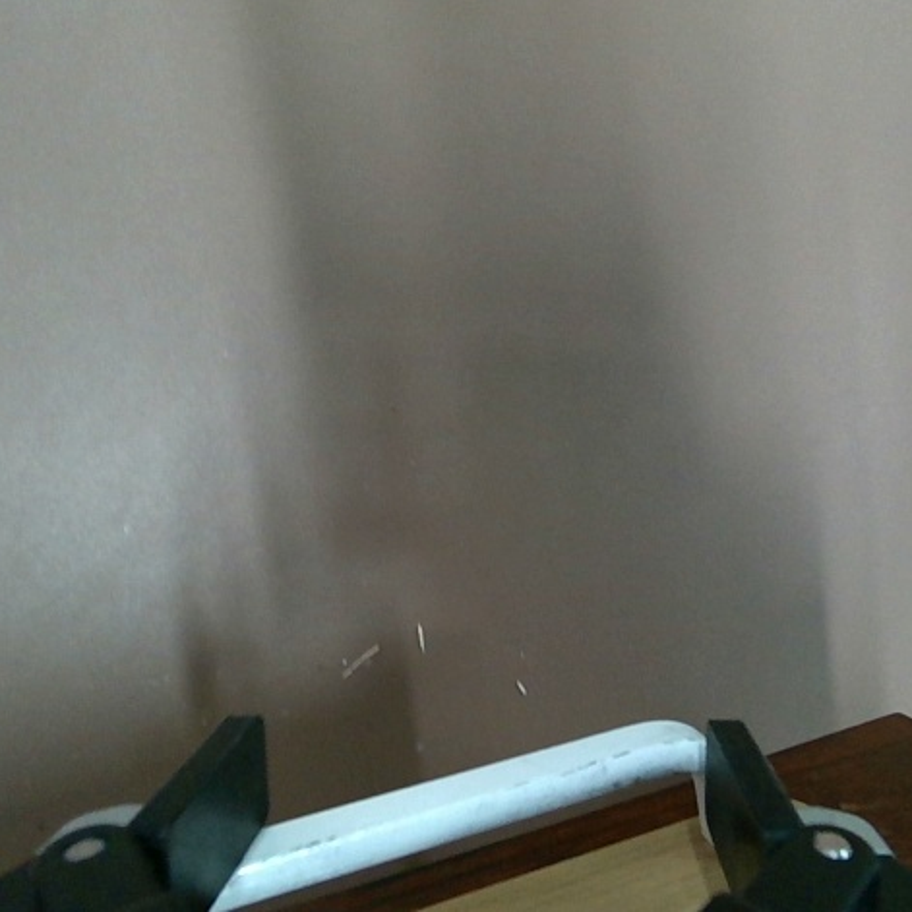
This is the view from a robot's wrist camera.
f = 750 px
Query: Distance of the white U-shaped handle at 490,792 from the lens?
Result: 5.8 inches
